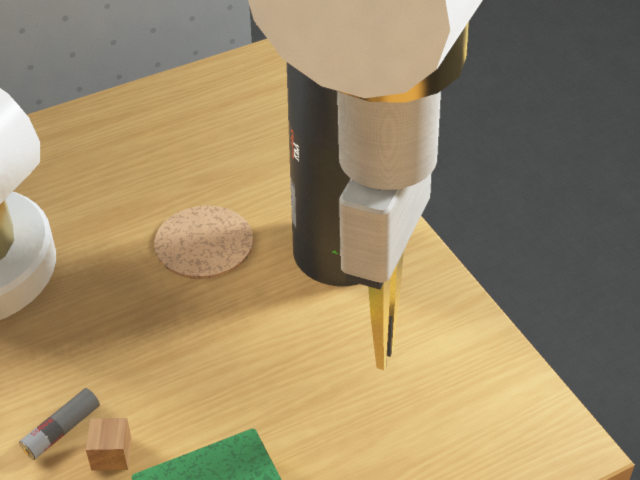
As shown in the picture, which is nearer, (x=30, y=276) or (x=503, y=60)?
(x=30, y=276)

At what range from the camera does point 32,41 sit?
1168 millimetres

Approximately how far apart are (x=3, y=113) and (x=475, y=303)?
1.370 ft

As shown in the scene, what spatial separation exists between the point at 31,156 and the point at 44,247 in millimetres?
84

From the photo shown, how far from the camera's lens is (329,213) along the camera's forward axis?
0.907 meters

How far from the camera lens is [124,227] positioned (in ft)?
3.348

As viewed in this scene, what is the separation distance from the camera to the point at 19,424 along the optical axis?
87.0 cm

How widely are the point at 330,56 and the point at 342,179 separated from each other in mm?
320

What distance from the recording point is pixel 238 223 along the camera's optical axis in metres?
1.017

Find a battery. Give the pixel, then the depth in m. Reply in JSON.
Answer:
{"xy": [59, 423], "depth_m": 0.850}

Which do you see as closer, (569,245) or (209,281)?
(209,281)

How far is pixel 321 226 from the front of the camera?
921 millimetres

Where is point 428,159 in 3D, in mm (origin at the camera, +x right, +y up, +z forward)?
(63, 47, 650)

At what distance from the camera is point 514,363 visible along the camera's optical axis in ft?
2.981

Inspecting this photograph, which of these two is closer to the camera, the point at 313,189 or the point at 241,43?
the point at 313,189

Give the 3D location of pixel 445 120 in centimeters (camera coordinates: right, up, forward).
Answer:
(27.2, 25.9, 243.0)

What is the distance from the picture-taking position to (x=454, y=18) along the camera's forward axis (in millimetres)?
521

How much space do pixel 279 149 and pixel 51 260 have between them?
9.93 inches
